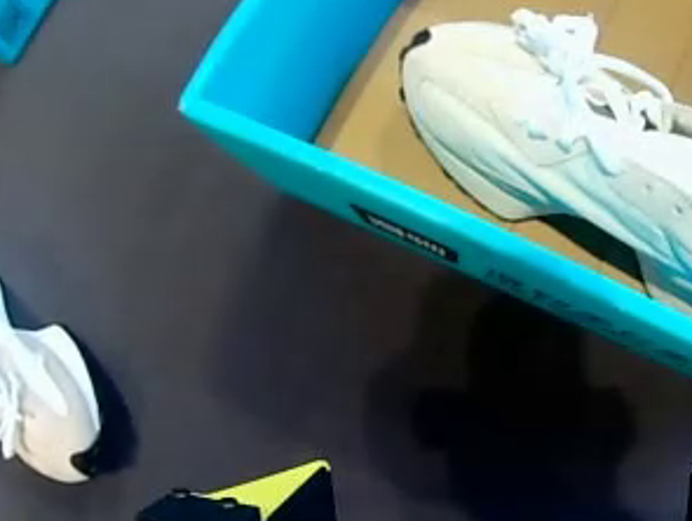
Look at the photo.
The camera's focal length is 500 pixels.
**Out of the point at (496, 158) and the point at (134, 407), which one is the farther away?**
point at (134, 407)

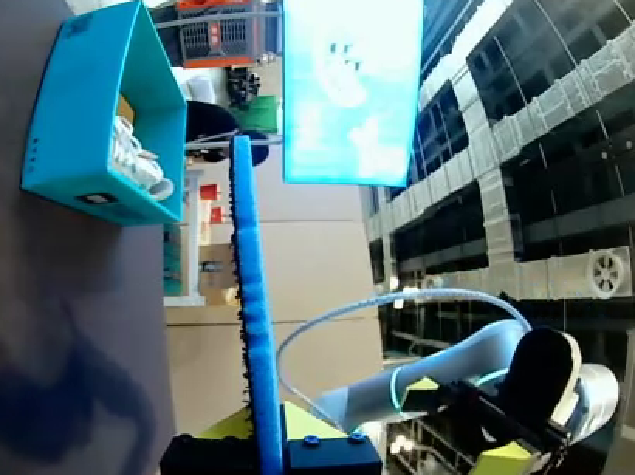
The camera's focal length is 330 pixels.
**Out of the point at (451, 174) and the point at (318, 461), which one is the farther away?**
point at (451, 174)

